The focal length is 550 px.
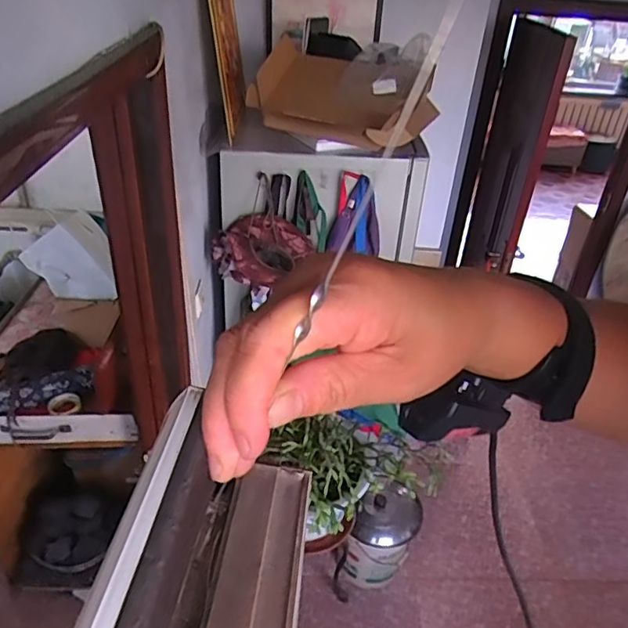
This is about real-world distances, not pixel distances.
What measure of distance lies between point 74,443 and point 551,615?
163.5 cm

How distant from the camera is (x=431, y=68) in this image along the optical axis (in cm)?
157.6

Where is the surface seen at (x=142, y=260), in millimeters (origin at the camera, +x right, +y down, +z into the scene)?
(-356, -111, 1148)

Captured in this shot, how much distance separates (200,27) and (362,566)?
175.1 cm

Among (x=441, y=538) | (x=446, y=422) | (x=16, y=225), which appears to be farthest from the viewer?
(x=16, y=225)

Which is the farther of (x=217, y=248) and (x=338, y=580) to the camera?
(x=338, y=580)

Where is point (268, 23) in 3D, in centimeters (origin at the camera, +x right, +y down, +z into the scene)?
(-16.3, -105.3, 201.5)

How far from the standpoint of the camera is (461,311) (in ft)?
0.66

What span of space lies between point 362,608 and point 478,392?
1942 mm

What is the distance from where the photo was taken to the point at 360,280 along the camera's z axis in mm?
183

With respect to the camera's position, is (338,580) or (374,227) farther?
(338,580)

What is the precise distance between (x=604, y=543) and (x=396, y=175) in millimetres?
1643

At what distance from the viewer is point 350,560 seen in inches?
76.33

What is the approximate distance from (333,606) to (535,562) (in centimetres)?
78.9

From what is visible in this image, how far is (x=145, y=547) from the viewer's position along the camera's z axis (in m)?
0.16

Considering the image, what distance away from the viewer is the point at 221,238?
1.56 meters

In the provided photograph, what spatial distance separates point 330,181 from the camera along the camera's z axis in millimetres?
1543

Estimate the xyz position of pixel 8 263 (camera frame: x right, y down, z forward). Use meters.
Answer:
(-1.306, -0.216, 2.371)

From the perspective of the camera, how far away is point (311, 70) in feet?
4.51

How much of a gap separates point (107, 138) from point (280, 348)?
96.0 centimetres

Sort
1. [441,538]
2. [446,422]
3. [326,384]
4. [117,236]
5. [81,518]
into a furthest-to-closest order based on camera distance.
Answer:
[441,538], [81,518], [117,236], [446,422], [326,384]

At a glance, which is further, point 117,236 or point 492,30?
point 492,30

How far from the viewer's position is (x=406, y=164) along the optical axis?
1546mm
